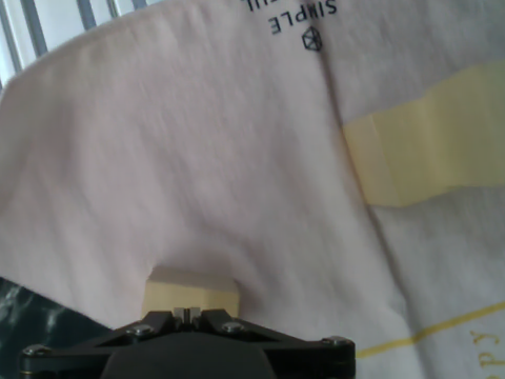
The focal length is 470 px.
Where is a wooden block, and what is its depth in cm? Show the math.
Pixel: (179, 288)
Edges: (145, 292), (238, 292)
Size in the image = 238 − 145 = 93 px
Actual size ≈ 5.7 cm
Depth = focal length × actual size ÷ size in the image = 470 × 5.7 ÷ 93 = 28.8 cm
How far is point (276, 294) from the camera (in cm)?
34.5
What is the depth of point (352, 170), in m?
0.345
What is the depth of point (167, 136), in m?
0.349
